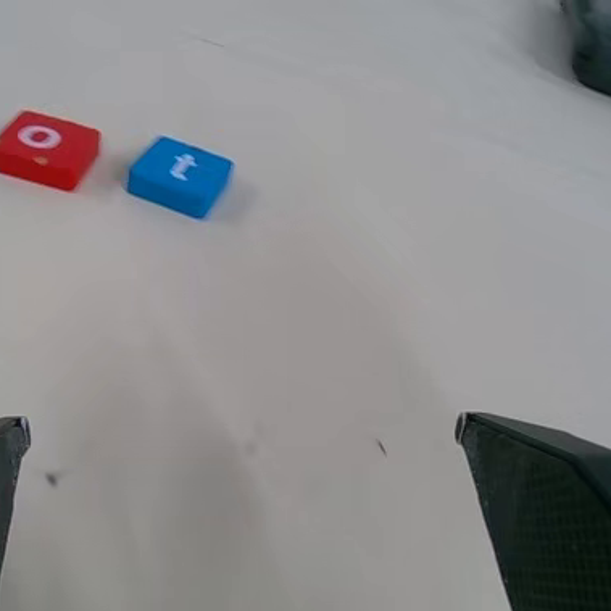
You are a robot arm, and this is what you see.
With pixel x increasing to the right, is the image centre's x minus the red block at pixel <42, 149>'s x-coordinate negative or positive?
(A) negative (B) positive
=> B
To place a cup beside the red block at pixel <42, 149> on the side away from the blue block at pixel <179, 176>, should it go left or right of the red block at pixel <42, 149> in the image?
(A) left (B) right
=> A
